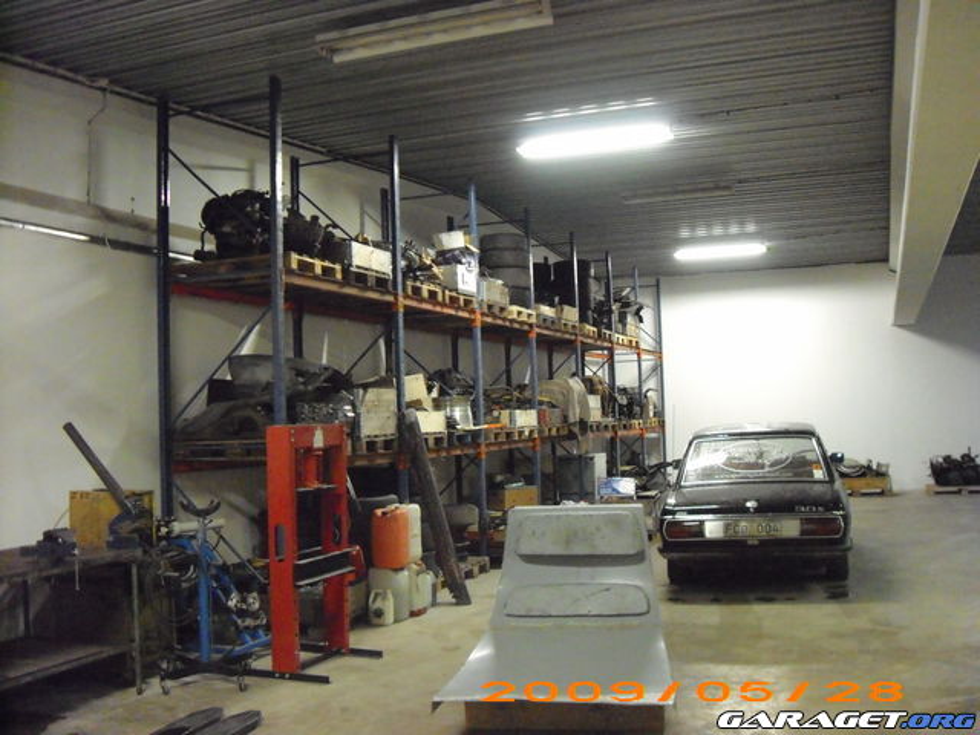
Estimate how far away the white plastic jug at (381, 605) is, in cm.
825.4
